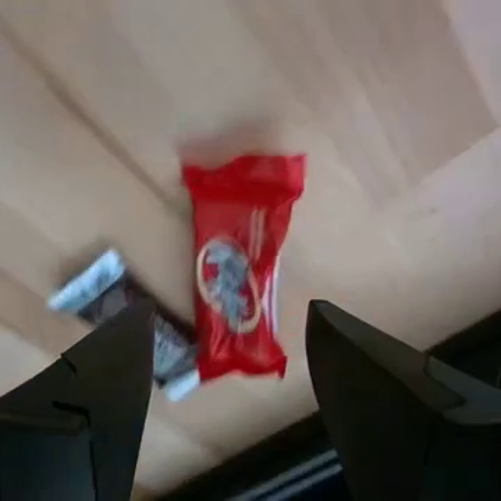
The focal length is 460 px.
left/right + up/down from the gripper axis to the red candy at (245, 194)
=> 0.003 meters right, 0.023 meters up
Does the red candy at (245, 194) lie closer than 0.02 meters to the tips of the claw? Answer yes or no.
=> no
